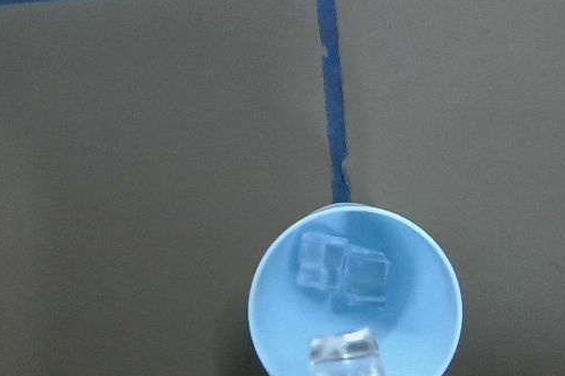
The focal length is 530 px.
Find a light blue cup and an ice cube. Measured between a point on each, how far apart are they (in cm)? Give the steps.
Light blue cup: pixel (417, 326), depth: about 22.2 cm
Ice cube: pixel (321, 258), depth: about 25.8 cm
Offset across the image: about 4.5 cm
Depth offset = 25.8 - 22.2 = 3.6 cm
Distance = sqrt(offset across the image^2 + depth offset^2) = sqrt(4.5^2 + 3.6^2) = 5.8 cm
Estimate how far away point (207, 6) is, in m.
0.27
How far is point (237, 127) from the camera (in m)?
0.27
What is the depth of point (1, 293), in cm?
27.9
